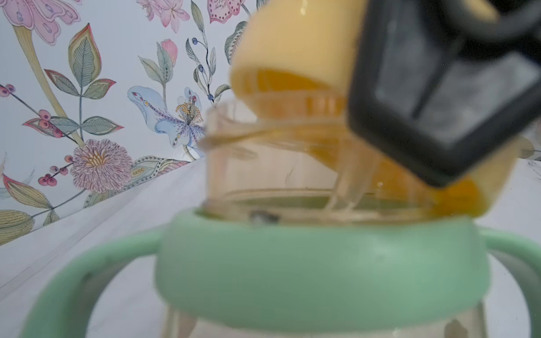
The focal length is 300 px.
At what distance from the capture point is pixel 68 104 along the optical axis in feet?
1.69

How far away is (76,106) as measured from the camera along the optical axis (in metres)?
0.52

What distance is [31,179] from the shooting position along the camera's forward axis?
1.594 ft

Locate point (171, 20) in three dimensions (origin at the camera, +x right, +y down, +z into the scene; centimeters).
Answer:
(-17.2, -25.0, 61.3)

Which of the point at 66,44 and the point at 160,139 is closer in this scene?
the point at 66,44

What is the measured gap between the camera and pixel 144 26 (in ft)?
1.90

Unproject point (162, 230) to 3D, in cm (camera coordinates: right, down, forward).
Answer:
(-2.1, 1.2, 6.5)

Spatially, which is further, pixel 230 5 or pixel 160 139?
pixel 230 5

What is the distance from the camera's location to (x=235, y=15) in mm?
713

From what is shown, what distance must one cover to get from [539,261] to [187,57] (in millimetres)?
668

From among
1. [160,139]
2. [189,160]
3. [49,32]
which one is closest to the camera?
[49,32]

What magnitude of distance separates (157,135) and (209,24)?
240mm

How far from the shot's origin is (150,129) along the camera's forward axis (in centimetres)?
60.9

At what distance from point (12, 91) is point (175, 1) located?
29.1 cm

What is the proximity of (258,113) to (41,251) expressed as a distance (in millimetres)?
435

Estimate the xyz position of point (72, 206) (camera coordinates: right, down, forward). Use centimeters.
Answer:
(-29.8, 5.8, 52.3)

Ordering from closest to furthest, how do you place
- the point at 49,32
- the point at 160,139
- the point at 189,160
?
1. the point at 49,32
2. the point at 160,139
3. the point at 189,160

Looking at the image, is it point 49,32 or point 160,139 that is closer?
point 49,32

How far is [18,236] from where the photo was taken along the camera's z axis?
47.7 cm

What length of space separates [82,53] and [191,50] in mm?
190

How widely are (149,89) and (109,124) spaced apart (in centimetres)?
9.2

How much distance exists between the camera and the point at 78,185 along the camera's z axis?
52.9cm

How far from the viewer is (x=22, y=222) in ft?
1.57
